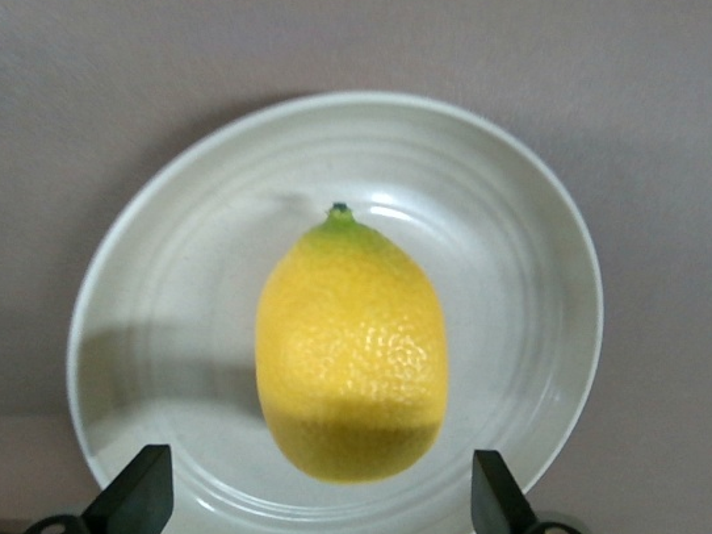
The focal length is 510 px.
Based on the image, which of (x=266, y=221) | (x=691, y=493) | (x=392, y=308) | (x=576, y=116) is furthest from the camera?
(x=691, y=493)

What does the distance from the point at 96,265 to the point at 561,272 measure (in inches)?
6.50

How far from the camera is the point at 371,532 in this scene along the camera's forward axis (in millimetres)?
219

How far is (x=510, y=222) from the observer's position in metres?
0.193

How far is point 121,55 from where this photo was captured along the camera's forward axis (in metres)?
0.161

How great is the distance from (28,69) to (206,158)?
0.063 m

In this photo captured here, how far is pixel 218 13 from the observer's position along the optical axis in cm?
16.4

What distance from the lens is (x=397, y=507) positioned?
0.223 meters

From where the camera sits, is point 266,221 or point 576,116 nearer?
point 266,221

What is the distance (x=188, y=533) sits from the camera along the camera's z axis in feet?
0.626

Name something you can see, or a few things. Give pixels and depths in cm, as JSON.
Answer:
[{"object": "yellow lemon", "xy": [352, 347], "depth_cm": 14.0}, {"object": "beige plate", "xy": [494, 222], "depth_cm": 19.4}]

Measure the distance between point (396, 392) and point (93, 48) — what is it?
0.140m

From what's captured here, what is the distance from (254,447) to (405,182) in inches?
4.73

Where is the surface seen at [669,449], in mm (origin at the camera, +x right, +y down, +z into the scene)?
(170, 99, 271)

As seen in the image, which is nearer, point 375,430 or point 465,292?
point 375,430

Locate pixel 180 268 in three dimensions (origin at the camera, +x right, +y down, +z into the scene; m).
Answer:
(-0.060, 0.001, 0.174)

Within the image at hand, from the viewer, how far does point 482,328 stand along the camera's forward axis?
0.210 metres

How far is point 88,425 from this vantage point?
0.543 feet
